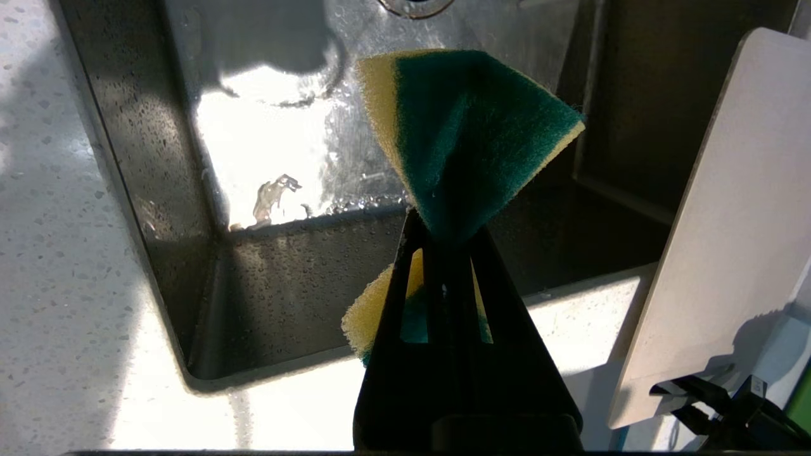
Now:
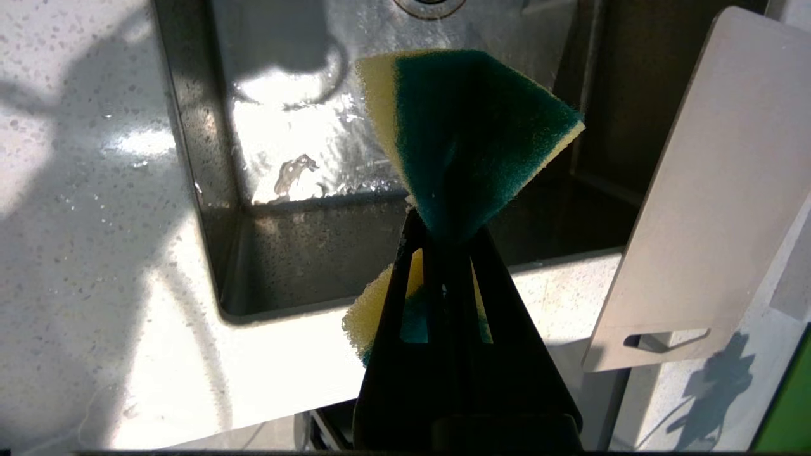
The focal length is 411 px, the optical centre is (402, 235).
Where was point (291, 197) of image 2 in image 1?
[273, 221]
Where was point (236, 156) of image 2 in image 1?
[208, 180]
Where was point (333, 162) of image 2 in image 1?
[318, 179]
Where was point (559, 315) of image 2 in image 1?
[569, 347]
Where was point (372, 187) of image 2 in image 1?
[361, 205]
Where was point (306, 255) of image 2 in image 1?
[289, 293]
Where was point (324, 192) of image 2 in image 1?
[308, 213]
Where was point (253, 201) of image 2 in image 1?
[230, 227]
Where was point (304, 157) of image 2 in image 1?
[284, 177]
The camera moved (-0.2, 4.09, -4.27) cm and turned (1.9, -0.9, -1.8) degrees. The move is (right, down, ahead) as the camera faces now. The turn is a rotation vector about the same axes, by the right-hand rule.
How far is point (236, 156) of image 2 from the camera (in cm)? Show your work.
Match in image 1: (208, 180)
Lens distortion: small
Corrected for the turn = (208, 180) rotated by (-1.9, 0.9, 1.8) degrees = (218, 188)
Parallax in y = 188 - 156 = 32 px
Pixels from centre = 188 - 235 = -47 px
Depth = (focal length * move down - pixels from centre * move ahead) / parallax = (411 * 4.09 - (-47) * (-4.27)) / 32 = (1680.99 - 200.69) / 32 = 1480.3 / 32 = 46.3 cm
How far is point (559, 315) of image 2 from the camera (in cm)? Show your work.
Match in image 1: (569, 347)
Lens distortion: small
Corrected for the turn = (569, 347) rotated by (-1.9, 0.9, 1.8) degrees = (574, 368)
Parallax in y = 368 - 315 = 53 px
Pixels from centre = 368 - 235 = 133 px
Depth = (focal length * move down - pixels from centre * move ahead) / parallax = (411 * 4.09 - 133 * (-4.27)) / 53 = (1680.99 - (-567.91)) / 53 = 2248.9 / 53 = 42.4 cm
